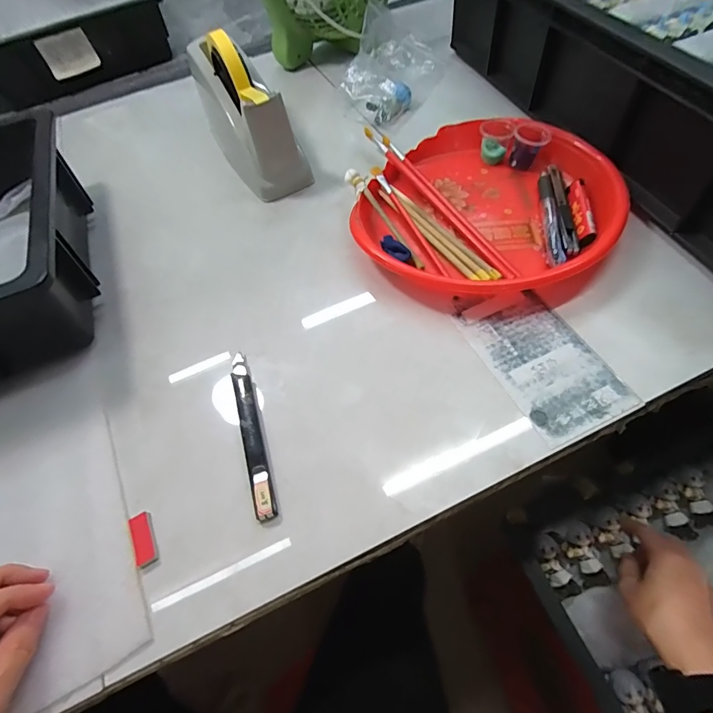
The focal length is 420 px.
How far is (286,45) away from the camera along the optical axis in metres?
0.618

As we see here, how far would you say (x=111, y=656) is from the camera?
0.252m

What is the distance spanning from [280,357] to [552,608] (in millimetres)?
346

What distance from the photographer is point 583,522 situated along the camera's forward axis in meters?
0.454

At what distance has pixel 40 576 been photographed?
0.270 metres

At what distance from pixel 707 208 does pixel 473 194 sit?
200mm

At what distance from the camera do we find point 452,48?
0.622 metres

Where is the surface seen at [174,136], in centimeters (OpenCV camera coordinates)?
(-26.4, -31.9, 60.3)

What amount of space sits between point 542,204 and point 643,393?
0.210 meters

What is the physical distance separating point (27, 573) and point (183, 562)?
3.75 inches

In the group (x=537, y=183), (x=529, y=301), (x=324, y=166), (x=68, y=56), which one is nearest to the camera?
(x=529, y=301)

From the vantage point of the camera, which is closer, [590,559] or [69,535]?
[69,535]

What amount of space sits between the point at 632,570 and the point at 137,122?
85.8 centimetres

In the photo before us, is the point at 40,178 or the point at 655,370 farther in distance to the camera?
the point at 40,178

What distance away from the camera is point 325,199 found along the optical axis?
480 mm

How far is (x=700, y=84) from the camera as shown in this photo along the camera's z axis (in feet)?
1.037

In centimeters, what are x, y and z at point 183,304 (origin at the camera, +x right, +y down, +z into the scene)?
(-17.2, -5.1, 41.2)

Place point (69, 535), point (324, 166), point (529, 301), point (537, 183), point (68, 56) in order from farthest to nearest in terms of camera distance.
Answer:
point (68, 56) > point (324, 166) > point (537, 183) > point (529, 301) > point (69, 535)

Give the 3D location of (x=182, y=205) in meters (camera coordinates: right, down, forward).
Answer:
(-0.212, -0.184, 0.507)

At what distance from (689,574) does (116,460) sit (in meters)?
0.477

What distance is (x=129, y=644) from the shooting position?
25.4 cm

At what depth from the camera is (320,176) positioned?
50.3cm

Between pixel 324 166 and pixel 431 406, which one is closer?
pixel 431 406
